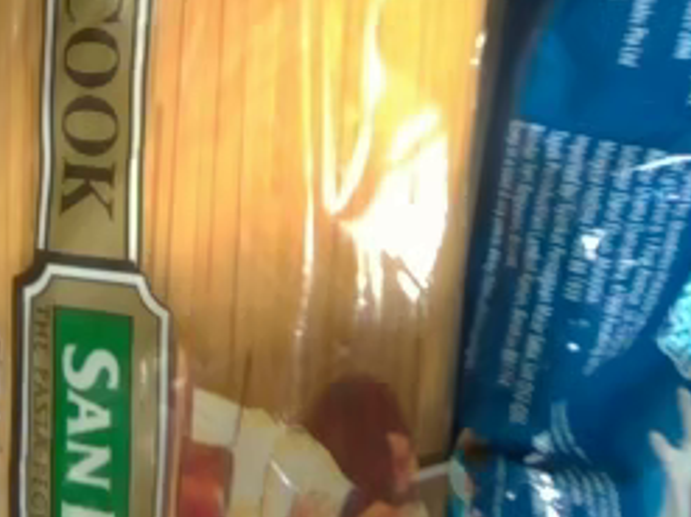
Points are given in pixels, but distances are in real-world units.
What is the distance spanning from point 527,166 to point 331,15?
1.45 inches

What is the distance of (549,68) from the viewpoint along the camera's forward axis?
0.13 meters

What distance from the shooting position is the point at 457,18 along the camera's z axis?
4.90 inches

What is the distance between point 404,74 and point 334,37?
11 mm

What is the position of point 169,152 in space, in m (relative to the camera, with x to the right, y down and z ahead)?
(-0.025, -0.015, 0.126)

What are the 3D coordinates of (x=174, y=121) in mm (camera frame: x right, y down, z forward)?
(-24, -19, 125)

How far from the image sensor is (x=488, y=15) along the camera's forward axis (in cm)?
12.9

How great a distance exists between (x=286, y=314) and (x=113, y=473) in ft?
0.12

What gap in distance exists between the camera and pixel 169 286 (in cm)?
12.8

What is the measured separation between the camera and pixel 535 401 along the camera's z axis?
141 millimetres

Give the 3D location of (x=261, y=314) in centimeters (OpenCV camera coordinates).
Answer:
(-1.2, 0.8, 12.7)

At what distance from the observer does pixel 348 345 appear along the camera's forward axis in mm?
129

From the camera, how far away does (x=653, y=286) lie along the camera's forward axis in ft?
0.45

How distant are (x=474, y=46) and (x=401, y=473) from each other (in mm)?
62

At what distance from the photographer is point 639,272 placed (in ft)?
0.44

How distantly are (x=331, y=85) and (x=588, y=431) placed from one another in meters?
0.07

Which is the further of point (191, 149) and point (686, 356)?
point (686, 356)

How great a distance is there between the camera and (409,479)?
0.14 meters
